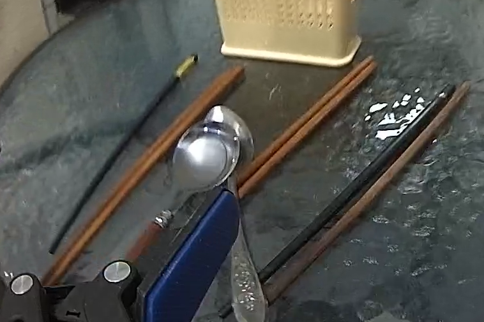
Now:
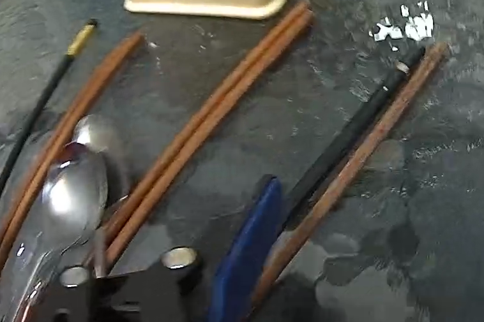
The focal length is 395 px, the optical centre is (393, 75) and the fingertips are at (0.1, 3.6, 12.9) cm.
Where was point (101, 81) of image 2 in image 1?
[214, 95]
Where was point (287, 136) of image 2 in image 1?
[358, 141]
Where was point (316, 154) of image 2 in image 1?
[382, 148]
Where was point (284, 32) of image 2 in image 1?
[358, 74]
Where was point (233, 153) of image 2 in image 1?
[322, 146]
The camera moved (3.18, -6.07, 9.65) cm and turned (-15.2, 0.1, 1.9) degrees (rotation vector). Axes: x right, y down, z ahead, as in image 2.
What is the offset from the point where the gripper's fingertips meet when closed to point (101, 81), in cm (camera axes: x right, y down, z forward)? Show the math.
Match in image 1: (214, 95)
Lens distortion: too large to triangulate
Depth ≈ 18.9 cm
Right of the camera ≈ -17.5 cm
Down from the camera ≈ 0.4 cm
Offset = (right, down, depth) - fingertips = (-17.5, 0.4, 18.9) - (0.1, 3.6, 12.9) = (-17.6, -3.2, 6.0) cm
Would the fingertips close on that exact spot? no
